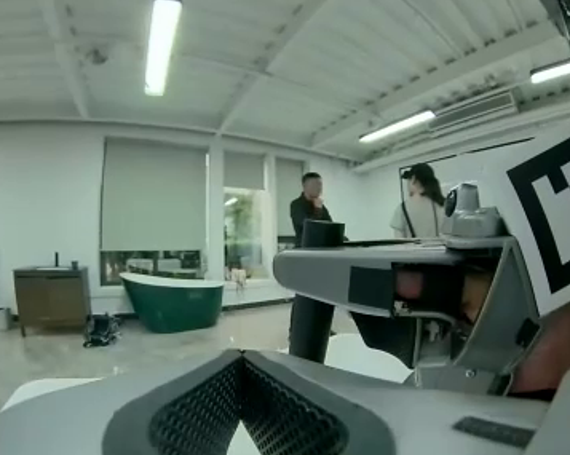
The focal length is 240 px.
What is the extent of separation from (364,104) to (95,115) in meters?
3.597

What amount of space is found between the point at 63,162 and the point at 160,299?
7.535 ft

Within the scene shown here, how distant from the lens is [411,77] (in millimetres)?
2506

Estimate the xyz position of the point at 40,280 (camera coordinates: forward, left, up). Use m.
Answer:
(1.687, 2.497, -0.553)

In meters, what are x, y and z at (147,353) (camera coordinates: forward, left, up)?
(1.845, 1.239, -1.195)

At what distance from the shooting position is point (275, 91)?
2782mm

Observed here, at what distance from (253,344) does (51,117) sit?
3.702m

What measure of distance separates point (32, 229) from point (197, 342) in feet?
8.491

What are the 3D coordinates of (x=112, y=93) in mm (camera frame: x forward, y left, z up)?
(2214, 1993, 1661)

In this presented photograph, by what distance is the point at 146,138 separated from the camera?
9.754 feet

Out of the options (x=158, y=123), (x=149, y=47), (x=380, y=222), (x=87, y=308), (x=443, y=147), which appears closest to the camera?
(x=149, y=47)

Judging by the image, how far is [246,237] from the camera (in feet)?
12.677

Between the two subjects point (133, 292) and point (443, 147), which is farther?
point (443, 147)

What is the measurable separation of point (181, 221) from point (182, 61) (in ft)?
6.967

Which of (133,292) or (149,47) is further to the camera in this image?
(133,292)

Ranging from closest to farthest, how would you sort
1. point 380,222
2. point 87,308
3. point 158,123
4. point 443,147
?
point 87,308 < point 158,123 < point 443,147 < point 380,222

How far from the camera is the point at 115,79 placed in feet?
6.565

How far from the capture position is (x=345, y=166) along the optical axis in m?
5.002

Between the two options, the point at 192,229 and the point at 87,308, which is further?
the point at 192,229

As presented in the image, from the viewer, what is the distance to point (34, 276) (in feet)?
5.398

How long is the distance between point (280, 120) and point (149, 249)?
8.955 feet

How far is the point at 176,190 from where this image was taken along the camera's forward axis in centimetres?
325.8

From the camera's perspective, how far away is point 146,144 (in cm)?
300.4
